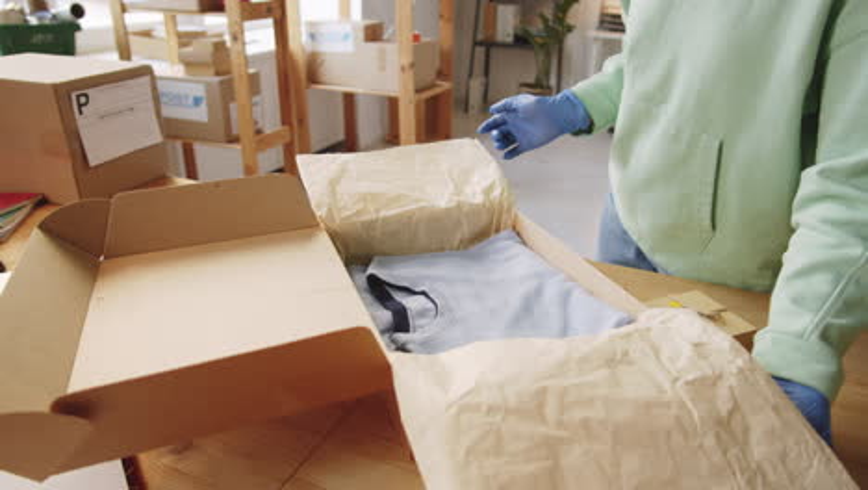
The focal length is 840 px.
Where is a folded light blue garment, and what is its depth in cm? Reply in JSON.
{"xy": [475, 297], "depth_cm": 96.4}
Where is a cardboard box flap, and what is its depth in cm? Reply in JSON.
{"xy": [206, 214], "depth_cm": 98.9}
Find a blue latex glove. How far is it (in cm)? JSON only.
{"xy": [533, 121], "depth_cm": 129.0}
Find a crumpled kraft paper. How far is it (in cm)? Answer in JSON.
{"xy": [408, 199], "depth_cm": 105.8}
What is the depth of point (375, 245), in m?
1.05
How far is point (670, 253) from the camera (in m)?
1.21
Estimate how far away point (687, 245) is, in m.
1.18
